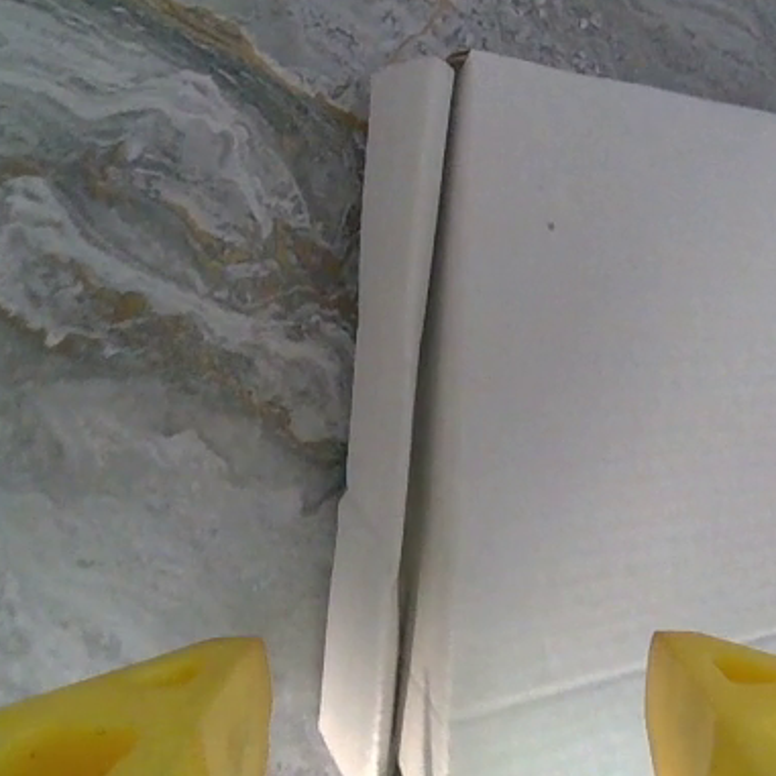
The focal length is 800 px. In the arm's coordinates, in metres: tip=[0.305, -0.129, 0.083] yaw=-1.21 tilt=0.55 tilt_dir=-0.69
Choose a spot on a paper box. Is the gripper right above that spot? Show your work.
Paper box: pixel (726, 371)
Going straight down, the gripper lands at: (285, 503)
Offset right in the picture ≈ 0.072 m
Offset up in the picture ≈ 0.025 m
Picture right, in the arm's axes = (cos(yaw), sin(yaw)) = (cos(-1.21), sin(-1.21)) = (0.353, -0.936)
Picture up, in the arm's axes = (-sin(yaw), cos(yaw)) = (0.936, 0.353)
Move = offset right × picture right + offset up × picture up = 0.072 × (0.353, -0.936) + 0.025 × (0.936, 0.353) = (0.049, -0.059) m
New position = tip + move = (0.305, -0.129) + (0.049, -0.059) = (0.354, -0.188) m
Length of the move = √(0.049² + (-0.059)²) = 0.077 m
Lined up (within 0.02 m)? 0.077 ≥ 0.02, so no
